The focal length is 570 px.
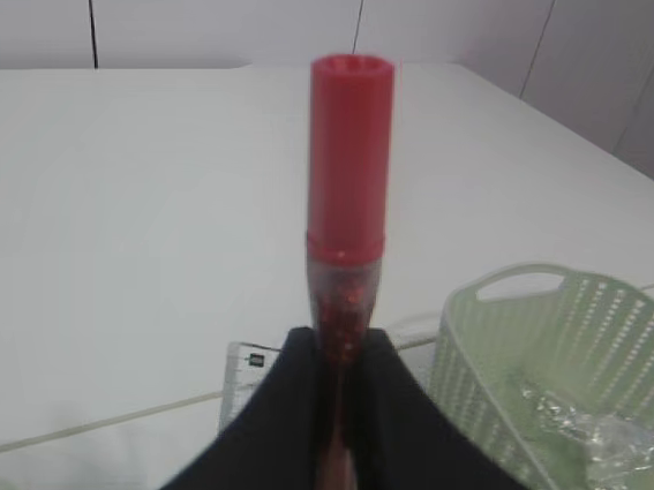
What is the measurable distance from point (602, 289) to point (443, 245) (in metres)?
0.180

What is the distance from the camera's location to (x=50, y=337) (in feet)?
1.247

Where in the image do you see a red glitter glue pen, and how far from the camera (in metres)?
(348, 158), 0.090 metres

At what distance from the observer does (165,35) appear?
0.788 metres

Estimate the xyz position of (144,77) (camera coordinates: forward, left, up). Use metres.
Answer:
(0.760, 0.246, 0.226)

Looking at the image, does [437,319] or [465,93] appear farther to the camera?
[465,93]

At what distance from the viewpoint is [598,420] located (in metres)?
0.338

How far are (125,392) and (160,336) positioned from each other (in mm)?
50

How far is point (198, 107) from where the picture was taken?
0.709 metres

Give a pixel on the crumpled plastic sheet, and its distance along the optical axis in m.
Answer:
(586, 435), 0.334 m

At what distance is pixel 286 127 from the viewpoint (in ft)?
2.301

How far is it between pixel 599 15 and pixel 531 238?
30.04 inches

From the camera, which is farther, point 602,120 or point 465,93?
point 602,120

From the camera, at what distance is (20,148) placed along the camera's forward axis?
56.7cm

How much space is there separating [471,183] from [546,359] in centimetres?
29.5

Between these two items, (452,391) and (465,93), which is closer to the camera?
(452,391)

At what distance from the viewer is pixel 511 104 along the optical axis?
896 millimetres

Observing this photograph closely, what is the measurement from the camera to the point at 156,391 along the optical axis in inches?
14.11

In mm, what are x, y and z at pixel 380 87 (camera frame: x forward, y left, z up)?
(87, -8, 24)

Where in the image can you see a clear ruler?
[245,381]
